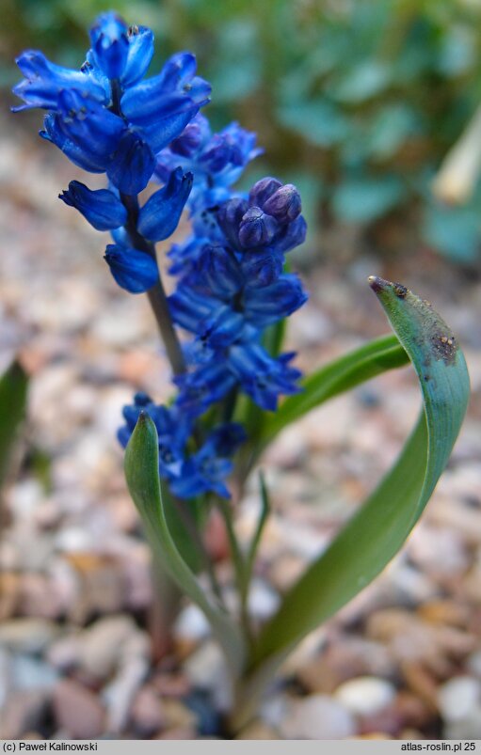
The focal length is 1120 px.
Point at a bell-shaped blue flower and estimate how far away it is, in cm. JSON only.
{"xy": [50, 83], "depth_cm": 20.2}
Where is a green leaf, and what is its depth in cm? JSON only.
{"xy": [393, 489], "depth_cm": 24.6}
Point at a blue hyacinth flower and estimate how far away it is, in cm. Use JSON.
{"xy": [165, 207], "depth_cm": 21.4}
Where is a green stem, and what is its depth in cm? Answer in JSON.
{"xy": [156, 290], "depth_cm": 22.8}
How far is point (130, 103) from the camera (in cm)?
20.7
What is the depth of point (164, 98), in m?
0.205
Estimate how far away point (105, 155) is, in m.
0.206
